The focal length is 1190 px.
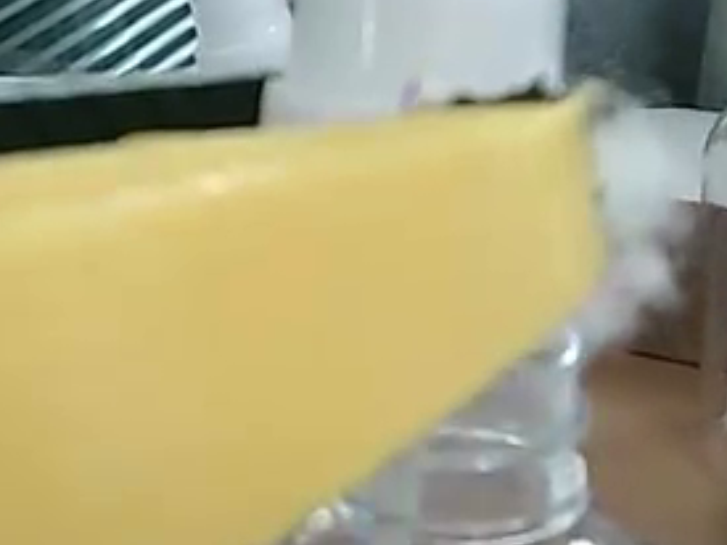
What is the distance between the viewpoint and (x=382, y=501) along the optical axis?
0.329ft

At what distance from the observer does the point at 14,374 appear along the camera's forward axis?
62 mm

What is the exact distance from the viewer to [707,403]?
314mm

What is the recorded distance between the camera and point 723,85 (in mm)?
462

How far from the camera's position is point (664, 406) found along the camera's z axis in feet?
1.089

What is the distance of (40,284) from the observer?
0.209 feet

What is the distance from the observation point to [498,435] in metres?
0.097
